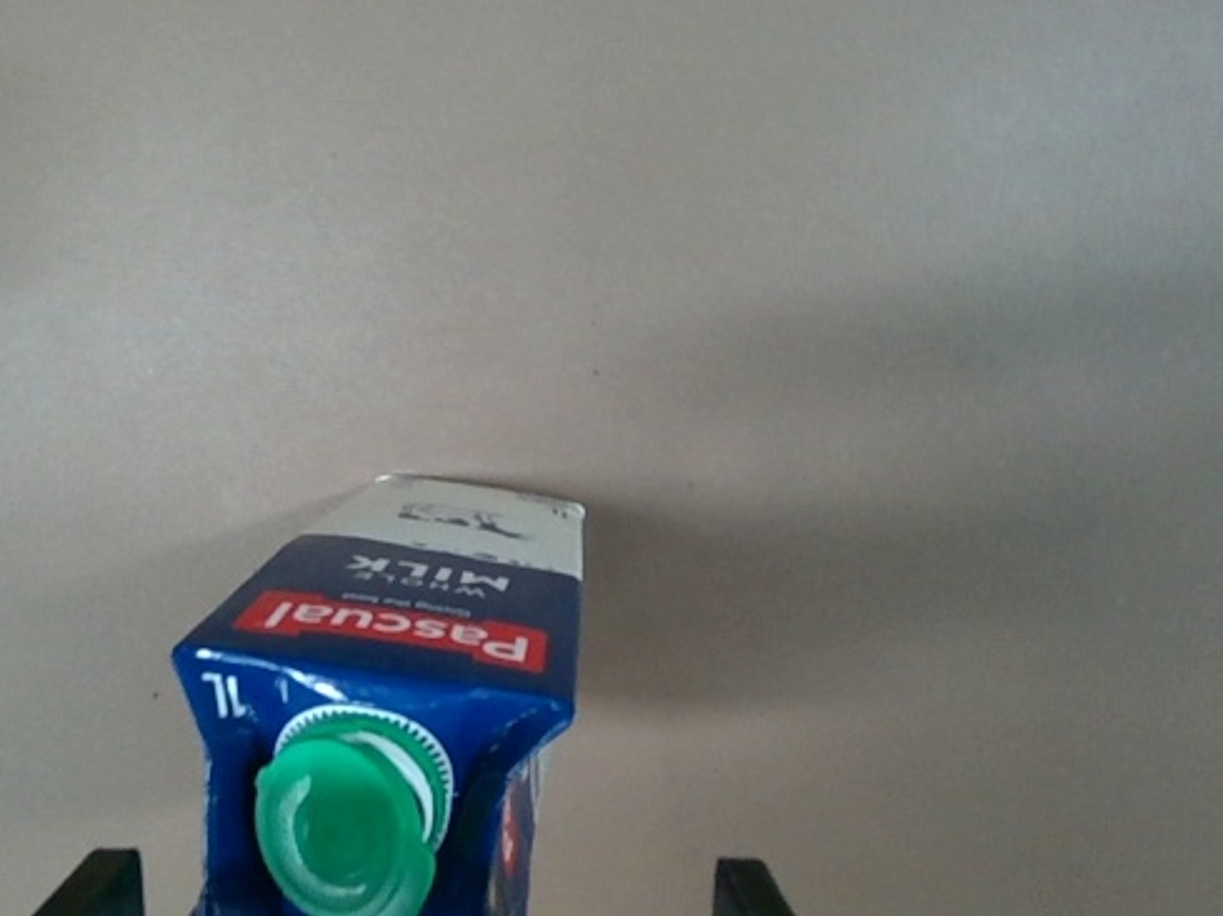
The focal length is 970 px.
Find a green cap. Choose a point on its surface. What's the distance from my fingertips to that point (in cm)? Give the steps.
Where the fingertips would meet: at (429, 910), depth ≈ 16.4 cm
Green cap: at (358, 784), depth ≈ 15.0 cm
Forward = object depth − fingertip depth = 15.0 − 16.4 = -1.4 cm
Right of the fingertips ≈ -1.0 cm
Down from the fingertips ≈ -2.5 cm
Straight-line distance = √(forward² + right² + down²) = √((-1.4)² + (-1.0)² + (-2.5)²) = 3.0 cm
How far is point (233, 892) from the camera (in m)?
0.16
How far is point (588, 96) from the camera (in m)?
0.31
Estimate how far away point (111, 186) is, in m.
0.33
